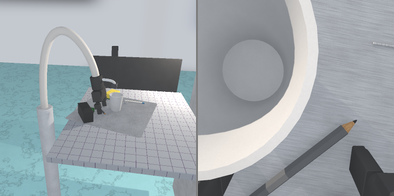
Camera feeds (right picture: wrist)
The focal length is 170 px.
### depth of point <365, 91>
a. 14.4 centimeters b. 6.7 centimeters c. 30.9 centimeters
a

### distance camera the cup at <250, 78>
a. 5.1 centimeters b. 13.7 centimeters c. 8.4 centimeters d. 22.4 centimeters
b

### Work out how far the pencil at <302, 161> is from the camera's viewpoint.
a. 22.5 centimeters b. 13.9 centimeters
b

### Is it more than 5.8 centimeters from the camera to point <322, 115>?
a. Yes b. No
a

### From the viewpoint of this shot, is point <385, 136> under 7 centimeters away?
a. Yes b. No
b

